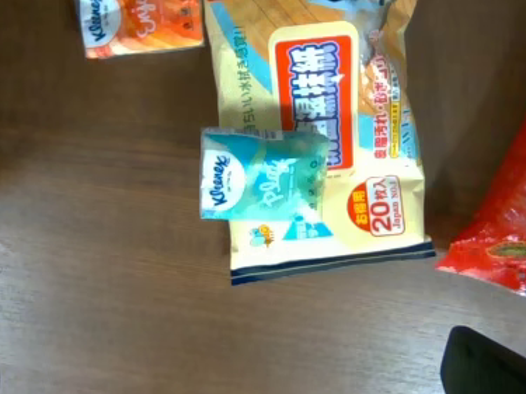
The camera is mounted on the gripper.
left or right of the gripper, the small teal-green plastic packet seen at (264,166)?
Right for the small teal-green plastic packet seen at (264,166).
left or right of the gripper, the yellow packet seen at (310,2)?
Right for the yellow packet seen at (310,2).
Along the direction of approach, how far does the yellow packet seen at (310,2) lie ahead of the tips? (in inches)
Roughly 8in.
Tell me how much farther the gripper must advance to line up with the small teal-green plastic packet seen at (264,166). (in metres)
The small teal-green plastic packet seen at (264,166): 0.17m.
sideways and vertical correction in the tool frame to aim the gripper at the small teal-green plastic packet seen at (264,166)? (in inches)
To line the gripper up with the small teal-green plastic packet seen at (264,166) in its own frame, it should move 1in to the right and 1in down.
